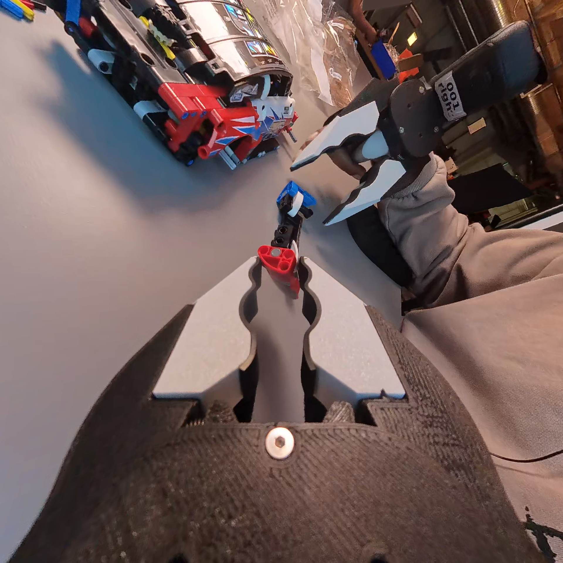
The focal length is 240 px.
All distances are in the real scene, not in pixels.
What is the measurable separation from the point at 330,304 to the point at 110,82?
0.663ft

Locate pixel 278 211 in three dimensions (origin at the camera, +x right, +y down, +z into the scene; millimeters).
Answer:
(-3, -71, 240)

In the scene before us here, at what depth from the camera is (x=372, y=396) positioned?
0.06 m

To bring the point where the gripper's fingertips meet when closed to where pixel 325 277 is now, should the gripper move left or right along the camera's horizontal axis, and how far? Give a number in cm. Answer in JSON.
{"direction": "right", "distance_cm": 2.1}

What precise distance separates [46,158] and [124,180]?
0.107 ft

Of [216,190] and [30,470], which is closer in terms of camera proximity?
[30,470]

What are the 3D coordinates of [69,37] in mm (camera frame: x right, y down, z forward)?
(-133, -153, 148)

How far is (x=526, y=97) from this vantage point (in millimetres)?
4496

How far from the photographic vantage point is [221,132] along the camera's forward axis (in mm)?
152

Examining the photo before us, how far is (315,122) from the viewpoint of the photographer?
432 mm

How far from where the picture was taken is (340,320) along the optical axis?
88 millimetres

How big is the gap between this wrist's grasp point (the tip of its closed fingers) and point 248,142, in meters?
0.12

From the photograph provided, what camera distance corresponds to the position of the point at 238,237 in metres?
0.19

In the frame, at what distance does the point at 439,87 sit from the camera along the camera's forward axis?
0.23m

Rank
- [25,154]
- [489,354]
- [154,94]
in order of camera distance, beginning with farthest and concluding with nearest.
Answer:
1. [489,354]
2. [154,94]
3. [25,154]

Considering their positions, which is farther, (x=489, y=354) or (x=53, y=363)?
(x=489, y=354)

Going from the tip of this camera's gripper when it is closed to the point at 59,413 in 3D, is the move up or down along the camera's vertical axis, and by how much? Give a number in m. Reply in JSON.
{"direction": "down", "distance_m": 0.063}

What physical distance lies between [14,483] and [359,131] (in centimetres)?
30.9

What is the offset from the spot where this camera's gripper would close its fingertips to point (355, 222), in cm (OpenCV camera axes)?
(10.8, -7.2, 19.1)

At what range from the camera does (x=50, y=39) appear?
5.50 inches

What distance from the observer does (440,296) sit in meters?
0.37

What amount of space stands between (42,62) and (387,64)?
2.87 metres

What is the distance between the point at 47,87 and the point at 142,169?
0.183ft

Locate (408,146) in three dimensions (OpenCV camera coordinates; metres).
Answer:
(0.131, -0.139, 0.243)

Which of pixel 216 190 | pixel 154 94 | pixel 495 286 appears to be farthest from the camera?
pixel 495 286

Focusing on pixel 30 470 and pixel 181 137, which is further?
pixel 181 137

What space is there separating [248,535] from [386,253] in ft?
1.24
